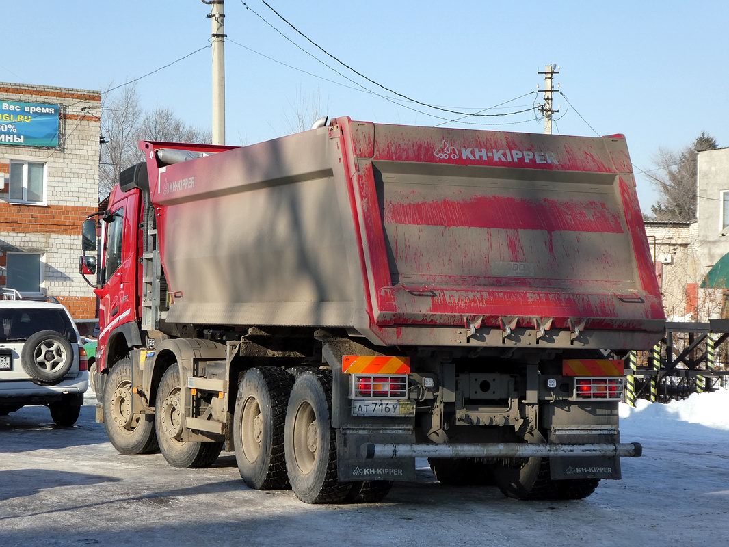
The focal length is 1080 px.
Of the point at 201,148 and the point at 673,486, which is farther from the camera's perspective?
the point at 201,148

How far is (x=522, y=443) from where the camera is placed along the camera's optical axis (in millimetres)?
8836

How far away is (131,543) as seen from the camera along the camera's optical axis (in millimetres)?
7145

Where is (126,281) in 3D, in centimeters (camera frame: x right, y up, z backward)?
(-291, -10, -1316)

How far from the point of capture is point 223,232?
10.4m

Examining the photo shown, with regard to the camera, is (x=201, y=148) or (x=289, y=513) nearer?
(x=289, y=513)

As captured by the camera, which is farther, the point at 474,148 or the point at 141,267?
the point at 141,267

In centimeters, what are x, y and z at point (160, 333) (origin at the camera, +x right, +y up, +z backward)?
(-235, -69, -1239)

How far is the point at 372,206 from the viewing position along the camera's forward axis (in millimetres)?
8164

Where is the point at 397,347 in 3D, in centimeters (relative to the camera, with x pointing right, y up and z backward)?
(26, -58, -837)

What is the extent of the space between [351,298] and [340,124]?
1.37 m

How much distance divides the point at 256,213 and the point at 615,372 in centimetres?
346

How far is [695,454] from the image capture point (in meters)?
13.0

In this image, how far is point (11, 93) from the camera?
3522 centimetres

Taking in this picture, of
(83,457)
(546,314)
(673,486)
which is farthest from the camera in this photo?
(83,457)

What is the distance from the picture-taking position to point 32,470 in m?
10.9

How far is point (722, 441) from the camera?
47.7 feet

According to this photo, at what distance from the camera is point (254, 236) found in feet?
32.1

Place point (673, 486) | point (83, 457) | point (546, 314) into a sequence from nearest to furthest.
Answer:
point (546, 314) < point (673, 486) < point (83, 457)

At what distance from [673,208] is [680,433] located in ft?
210

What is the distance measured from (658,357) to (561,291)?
15974 mm

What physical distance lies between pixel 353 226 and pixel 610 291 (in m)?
2.16

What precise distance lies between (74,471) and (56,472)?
0.23 meters
